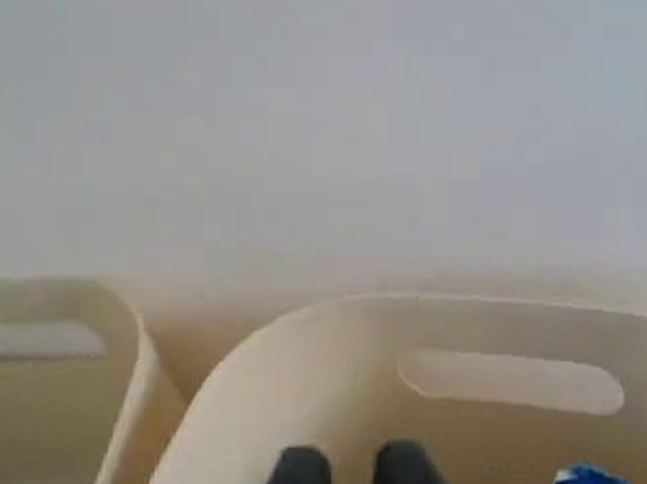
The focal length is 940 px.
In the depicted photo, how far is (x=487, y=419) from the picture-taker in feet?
1.112

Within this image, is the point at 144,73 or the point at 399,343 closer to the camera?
the point at 144,73

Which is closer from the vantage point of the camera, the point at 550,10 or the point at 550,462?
the point at 550,10

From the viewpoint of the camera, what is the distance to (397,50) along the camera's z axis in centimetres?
26.5

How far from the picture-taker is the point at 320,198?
0.318 m

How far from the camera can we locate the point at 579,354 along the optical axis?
0.294 metres

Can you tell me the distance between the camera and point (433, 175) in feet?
0.979

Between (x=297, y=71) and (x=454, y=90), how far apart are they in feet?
0.152

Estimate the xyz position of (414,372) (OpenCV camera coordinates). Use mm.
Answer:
(33, 47, 341)

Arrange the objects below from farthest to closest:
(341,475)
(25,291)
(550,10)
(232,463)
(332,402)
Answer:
(25,291) > (332,402) > (232,463) > (550,10) > (341,475)

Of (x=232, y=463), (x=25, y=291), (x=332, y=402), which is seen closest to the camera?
(x=232, y=463)

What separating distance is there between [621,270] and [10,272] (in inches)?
9.59

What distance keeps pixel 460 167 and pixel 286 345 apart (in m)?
0.088

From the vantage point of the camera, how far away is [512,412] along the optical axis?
1.086 feet

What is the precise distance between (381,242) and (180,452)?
0.321 ft

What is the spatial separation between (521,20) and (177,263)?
173 mm

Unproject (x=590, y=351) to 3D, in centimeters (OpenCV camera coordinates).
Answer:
(8.3, 3.4, 29.1)

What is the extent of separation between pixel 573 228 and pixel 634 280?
31 millimetres

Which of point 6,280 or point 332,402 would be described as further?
point 6,280

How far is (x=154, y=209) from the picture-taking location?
344mm

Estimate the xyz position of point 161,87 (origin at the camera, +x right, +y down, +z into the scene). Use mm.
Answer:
(-50, -48, 295)

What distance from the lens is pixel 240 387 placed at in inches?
12.61

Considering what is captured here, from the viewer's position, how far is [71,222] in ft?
1.185
